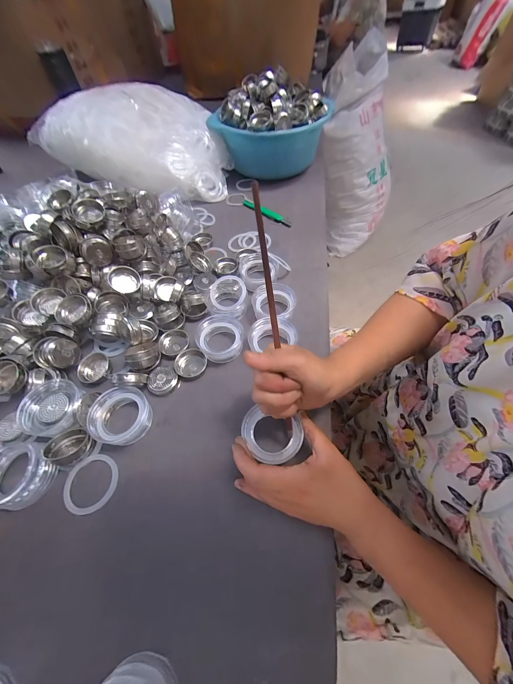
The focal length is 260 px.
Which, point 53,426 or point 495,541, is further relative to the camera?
point 53,426

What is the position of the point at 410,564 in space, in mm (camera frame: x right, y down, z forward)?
(125, 180, 207)

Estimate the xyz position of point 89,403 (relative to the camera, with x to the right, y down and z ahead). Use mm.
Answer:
(-213, 78, 326)

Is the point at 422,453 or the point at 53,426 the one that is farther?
the point at 53,426

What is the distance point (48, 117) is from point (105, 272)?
558 mm

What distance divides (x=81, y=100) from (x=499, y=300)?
35.44 inches

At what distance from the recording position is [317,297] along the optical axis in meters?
0.453

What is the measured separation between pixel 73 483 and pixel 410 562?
348mm

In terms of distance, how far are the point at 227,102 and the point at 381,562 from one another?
0.851m

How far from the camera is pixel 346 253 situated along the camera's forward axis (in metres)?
1.528

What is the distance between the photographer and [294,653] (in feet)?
0.723

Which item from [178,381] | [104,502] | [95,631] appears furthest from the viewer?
[178,381]

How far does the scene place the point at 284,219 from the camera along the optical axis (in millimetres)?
557

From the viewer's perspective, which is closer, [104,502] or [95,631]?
[95,631]

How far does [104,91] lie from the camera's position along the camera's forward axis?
0.589 meters

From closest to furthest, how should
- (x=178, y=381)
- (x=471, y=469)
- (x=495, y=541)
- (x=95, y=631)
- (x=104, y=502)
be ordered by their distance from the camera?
(x=495, y=541) → (x=471, y=469) → (x=95, y=631) → (x=104, y=502) → (x=178, y=381)

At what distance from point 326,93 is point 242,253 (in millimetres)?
1056

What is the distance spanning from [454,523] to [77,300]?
51.8cm

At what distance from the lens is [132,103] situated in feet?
1.786

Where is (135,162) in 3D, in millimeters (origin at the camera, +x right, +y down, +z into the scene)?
(-264, -392, 559)

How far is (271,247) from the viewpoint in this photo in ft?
1.675

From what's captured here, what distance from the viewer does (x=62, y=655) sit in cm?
21.9

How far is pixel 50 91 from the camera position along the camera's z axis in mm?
784
